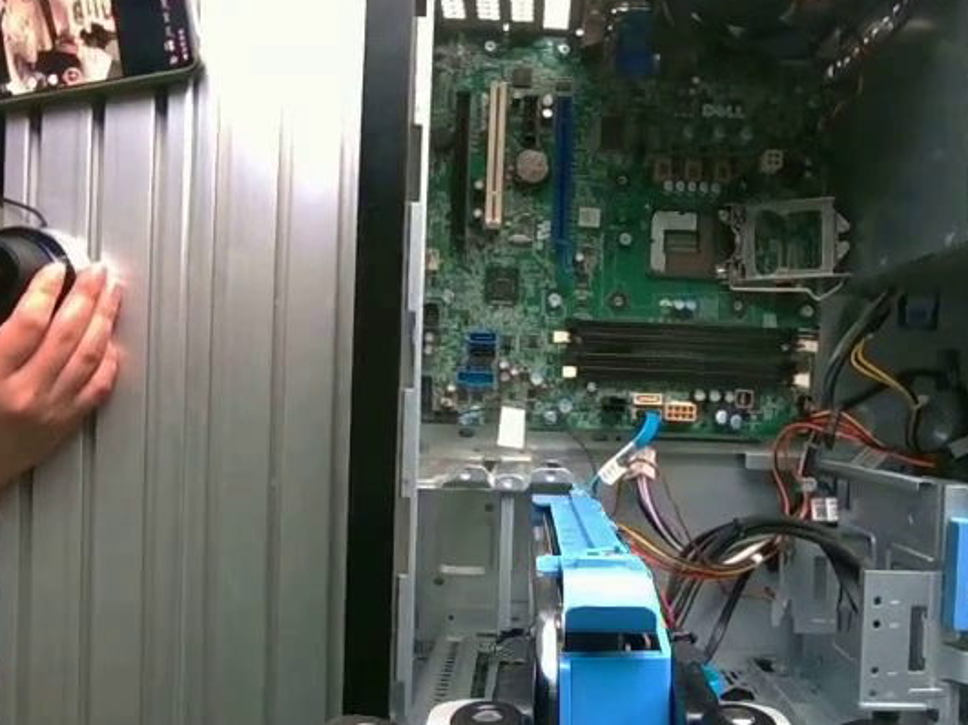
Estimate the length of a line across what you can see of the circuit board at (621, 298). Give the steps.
Physical span ≈ 22.2 cm
Opposite edges: (615, 433), (631, 75)
Apparent span = √((631 - 615)² + (433 - 75)²) = 358 px
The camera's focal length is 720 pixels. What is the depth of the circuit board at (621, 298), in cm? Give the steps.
Distance = focal length · physical span / apparent span = 720 · 22.2 / 358 = 44.6 cm
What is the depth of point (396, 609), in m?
0.29
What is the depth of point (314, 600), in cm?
45.9
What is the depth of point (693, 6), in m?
0.36
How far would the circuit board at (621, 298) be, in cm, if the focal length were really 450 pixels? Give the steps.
Distance = focal length · physical span / apparent span = 450 · 22.2 / 358 = 27.9 cm
